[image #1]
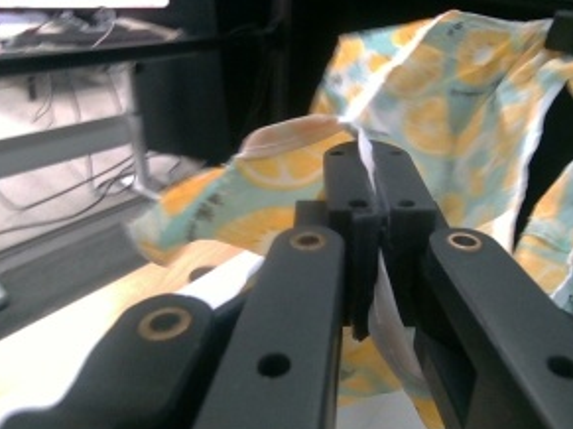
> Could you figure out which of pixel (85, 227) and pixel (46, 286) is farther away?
pixel (85, 227)
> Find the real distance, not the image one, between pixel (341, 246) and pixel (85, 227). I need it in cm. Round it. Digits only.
209
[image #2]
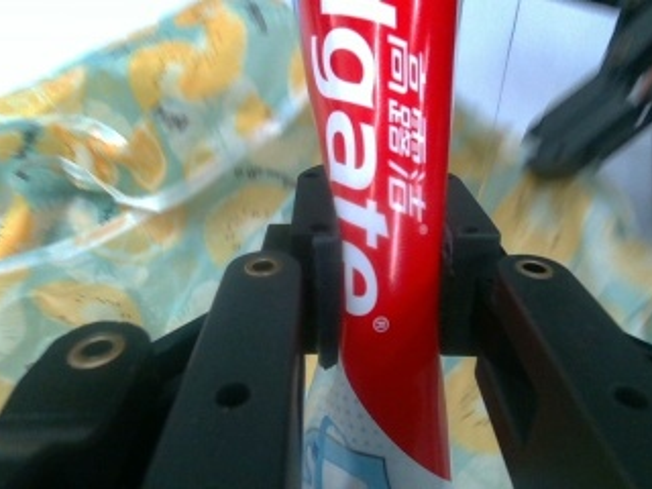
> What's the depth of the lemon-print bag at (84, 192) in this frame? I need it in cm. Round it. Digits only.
23
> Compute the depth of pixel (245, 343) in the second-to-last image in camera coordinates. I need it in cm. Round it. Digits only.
6
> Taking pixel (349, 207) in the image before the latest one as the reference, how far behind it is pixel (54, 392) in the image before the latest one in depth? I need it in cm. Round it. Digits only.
37
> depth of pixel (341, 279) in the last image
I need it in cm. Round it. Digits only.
9
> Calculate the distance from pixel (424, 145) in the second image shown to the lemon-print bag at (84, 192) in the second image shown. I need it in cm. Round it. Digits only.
21
